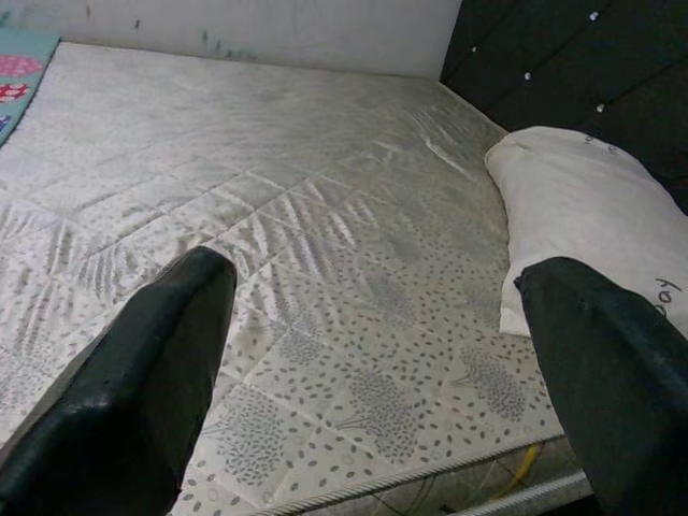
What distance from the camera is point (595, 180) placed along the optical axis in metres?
0.77

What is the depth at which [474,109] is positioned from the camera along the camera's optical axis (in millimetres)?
1466

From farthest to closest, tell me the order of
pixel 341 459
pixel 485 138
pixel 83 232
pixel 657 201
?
1. pixel 485 138
2. pixel 657 201
3. pixel 83 232
4. pixel 341 459

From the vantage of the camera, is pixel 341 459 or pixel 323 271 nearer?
pixel 341 459

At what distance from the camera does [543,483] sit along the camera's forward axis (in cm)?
52.8

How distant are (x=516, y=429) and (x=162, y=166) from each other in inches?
28.37

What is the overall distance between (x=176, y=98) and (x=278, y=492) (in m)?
0.96

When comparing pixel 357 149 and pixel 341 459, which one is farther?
pixel 357 149

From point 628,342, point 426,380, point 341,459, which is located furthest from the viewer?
point 426,380

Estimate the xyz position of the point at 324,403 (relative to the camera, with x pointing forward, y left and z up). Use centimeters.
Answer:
(49.1, 2.3, -16.8)

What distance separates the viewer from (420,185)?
0.96m

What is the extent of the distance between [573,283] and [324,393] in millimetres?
447

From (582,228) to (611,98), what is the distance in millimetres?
590

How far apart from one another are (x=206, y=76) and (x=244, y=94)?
5.45 inches

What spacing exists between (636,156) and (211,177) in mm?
956

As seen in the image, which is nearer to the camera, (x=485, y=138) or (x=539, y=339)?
(x=539, y=339)

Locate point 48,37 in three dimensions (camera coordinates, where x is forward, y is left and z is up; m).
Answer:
(1.183, 0.795, 0.582)

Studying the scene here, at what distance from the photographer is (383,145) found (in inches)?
43.04

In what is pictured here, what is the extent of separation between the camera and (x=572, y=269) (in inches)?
3.57

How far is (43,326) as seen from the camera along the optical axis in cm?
50.2

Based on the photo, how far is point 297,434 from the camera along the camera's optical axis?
45.6 centimetres

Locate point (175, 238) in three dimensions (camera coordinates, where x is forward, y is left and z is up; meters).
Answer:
(0.663, 0.256, 0.023)

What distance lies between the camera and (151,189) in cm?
75.0
